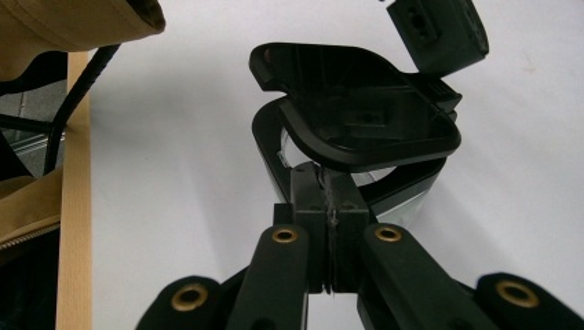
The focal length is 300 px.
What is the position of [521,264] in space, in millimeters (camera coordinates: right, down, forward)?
(133, 58, 172)

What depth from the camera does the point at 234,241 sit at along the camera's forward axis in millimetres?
199

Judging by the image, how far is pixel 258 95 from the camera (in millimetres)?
277

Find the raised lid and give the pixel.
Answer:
(358,109)

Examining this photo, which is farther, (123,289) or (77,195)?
(77,195)

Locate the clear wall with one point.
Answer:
[413, 198]

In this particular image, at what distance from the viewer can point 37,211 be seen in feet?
0.78

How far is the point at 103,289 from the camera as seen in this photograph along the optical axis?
190 mm

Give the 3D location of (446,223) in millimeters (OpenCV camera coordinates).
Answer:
(99, 38, 190)

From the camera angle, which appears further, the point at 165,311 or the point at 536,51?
the point at 536,51

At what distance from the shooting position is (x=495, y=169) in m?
0.21

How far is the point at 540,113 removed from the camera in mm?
231

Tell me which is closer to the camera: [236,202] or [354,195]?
[354,195]

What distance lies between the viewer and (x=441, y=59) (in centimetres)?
13.0

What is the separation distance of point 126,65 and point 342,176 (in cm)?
31.7

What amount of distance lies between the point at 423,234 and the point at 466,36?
0.389ft

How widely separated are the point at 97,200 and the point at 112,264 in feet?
0.19

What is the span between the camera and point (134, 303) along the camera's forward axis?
18.3 centimetres

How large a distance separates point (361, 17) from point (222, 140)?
0.704 ft
